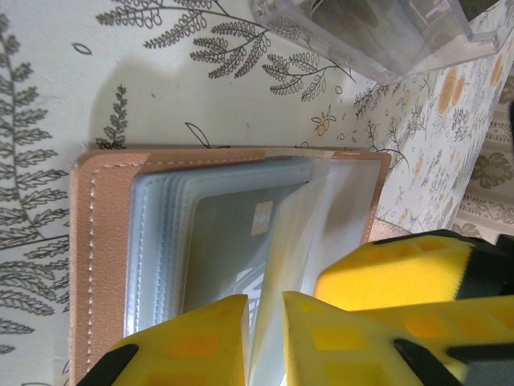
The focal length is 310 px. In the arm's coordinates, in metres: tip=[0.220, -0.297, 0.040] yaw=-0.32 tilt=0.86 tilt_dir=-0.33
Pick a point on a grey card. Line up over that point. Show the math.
Grey card: at (229, 242)
Where the gripper would land: (234, 288)
Gap right in the image ≈ -0.001 m
Gap up in the image ≈ 0.020 m
Image right, in the arm's axes = (cos(yaw), sin(yaw)) = (cos(-0.32), sin(-0.32)) = (0.949, -0.315)
Image up, in the arm's axes = (-sin(yaw), cos(yaw)) = (0.315, 0.949)
Move = gap right × image right + gap up × image up = -0.001 × (0.949, -0.315) + 0.020 × (0.315, 0.949) = (0.005, 0.019) m
Target = tip + move = (0.220, -0.297) + (0.005, 0.019) = (0.225, -0.278) m
Length of the move = √(0.005² + 0.019²) = 0.01965 m
Already lined up (within 0.02 m)? 0.01965 < 0.02, so yes
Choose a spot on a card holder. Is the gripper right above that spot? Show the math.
Card holder: at (97, 242)
Where the gripper would land: (234, 288)
Gap right in the image ≈ -0.033 m
Gap up in the image ≈ 0.033 m
Image right, in the arm's axes = (cos(yaw), sin(yaw)) = (cos(-0.32), sin(-0.32)) = (0.949, -0.315)
Image up, in the arm's axes = (-sin(yaw), cos(yaw)) = (0.315, 0.949)
Move = gap right × image right + gap up × image up = -0.033 × (0.949, -0.315) + 0.033 × (0.315, 0.949) = (-0.021, 0.042) m
Target = tip + move = (0.220, -0.297) + (-0.021, 0.042) = (0.199, -0.255) m
Length of the move = √((-0.021)² + 0.042²) = 0.047 m
Lined up (within 0.02 m)? 0.047 ≥ 0.02, so no
